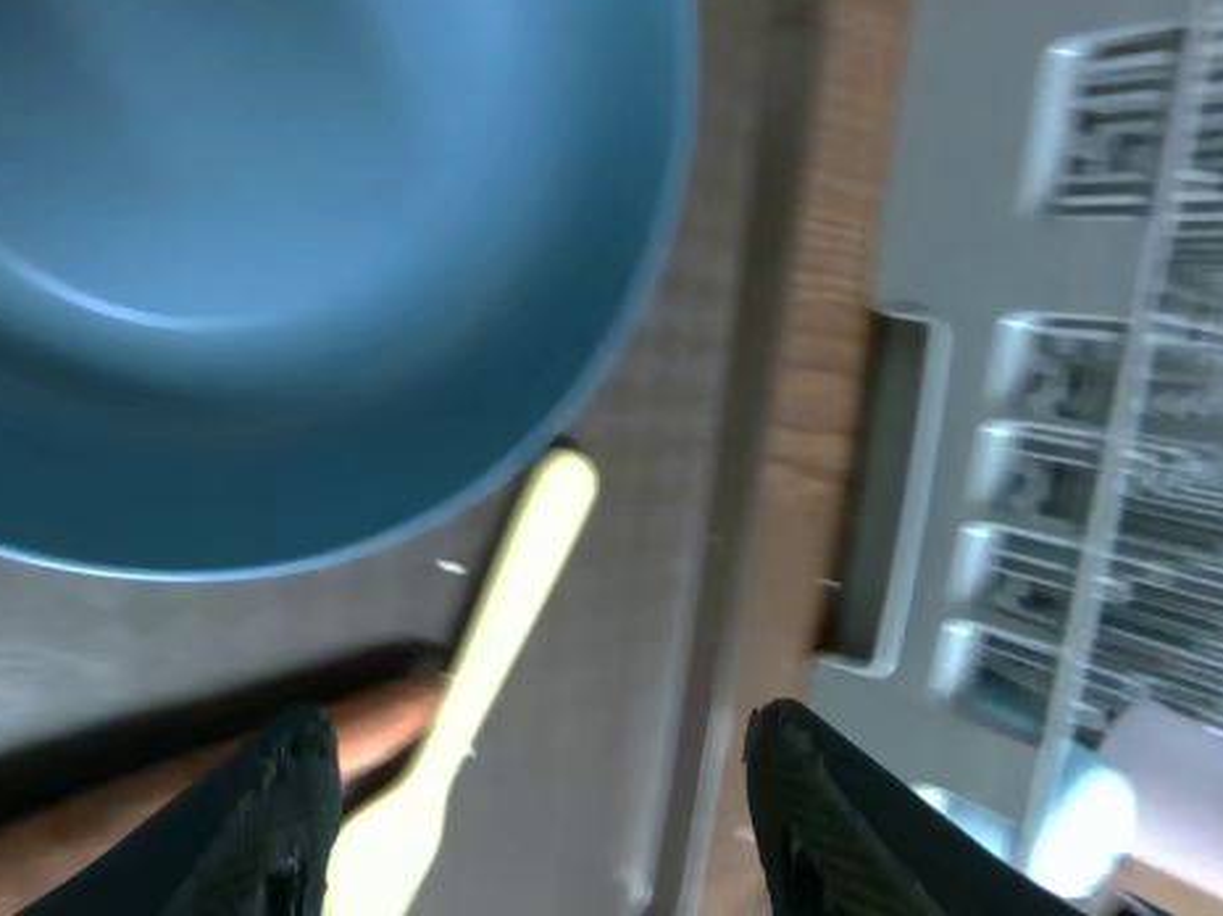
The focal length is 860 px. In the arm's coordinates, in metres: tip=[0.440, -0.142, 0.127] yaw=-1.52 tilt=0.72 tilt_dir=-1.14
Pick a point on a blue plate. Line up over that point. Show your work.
Blue plate: pixel (180, 243)
Where the gripper would land: (244, 549)
Error right in the image: about 0.006 m (as if seen from straight overhead; perspective puts the point's pixel left of the landing spot)
Error up in the image: about 0.057 m
Image right, in the arm's axes = (cos(yaw), sin(yaw)) = (cos(-1.52), sin(-1.52)) = (0.051, -0.999)
Image up, in the arm's axes = (-sin(yaw), cos(yaw)) = (0.999, 0.051)
Move = error right * image right + error up * image up = 0.006 * (0.051, -0.999) + 0.057 * (0.999, 0.051) = (0.057, -0.003) m
Goal = tip + move = (0.440, -0.142) + (0.057, -0.003) = (0.497, -0.145) m
Distance to move = sqrt(0.057^2 + (-0.003)^2) = 0.057 m
Lined up already (within 0.02 m)? 0.057 >= 0.02, so no
